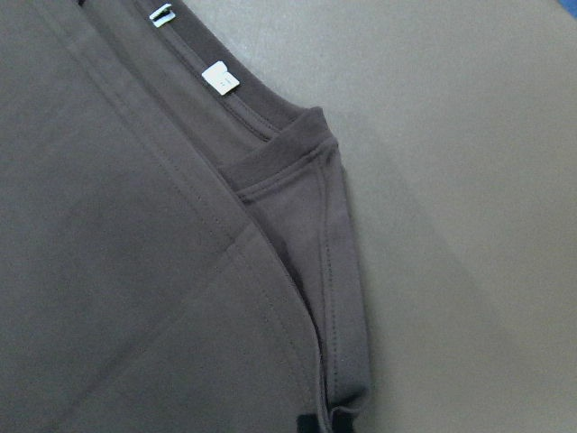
### how much behind the point at (x=347, y=408) is the point at (x=385, y=300)
(in meters)
by 0.028 metres

### Say which is more distant from the camera: the point at (x=295, y=319) or the point at (x=350, y=15).
The point at (x=350, y=15) lies farther out.

